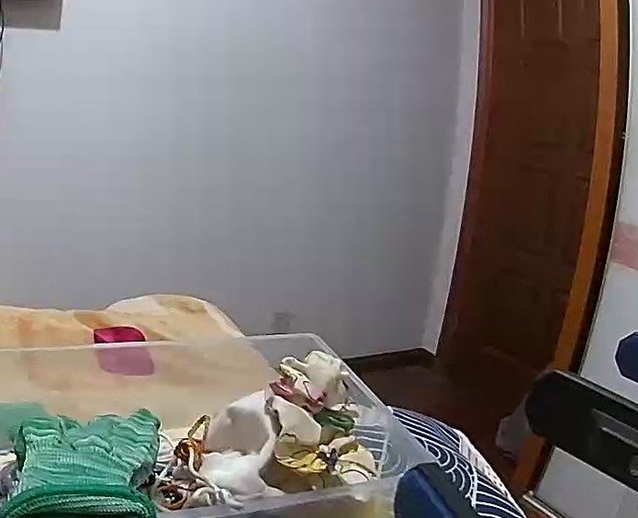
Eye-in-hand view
From where this photo was taken, how far away is point (170, 451)? Tell me briefly.

Looking through the camera, point (170, 451) is about 35.6 centimeters away.

distance camera point (443, 443)
Tell me briefly.

The estimated depth of point (443, 443) from the camera is 42.0 centimeters.

Does point (1, 108) sit beyond the 190 centimeters mark from the camera? True or false?

false

How far apart, point to point, are point (170, 451) and point (303, 442)? Tell me briefly.

Measured point to point, point (170, 451) and point (303, 442) are 14.3 centimeters apart.

How much farther from the viewer is point (533, 363) than point (126, 304)? Tell me briefly.

The front-to-back separation from point (126, 304) back to point (533, 363) is 113.3 centimeters.

Point (303, 442) — depth? Tell me briefly.

Point (303, 442) appears at a camera distance of 25.5 centimeters.

the camera and point (407, 107) less than 100 centimeters apart? True or false?

false

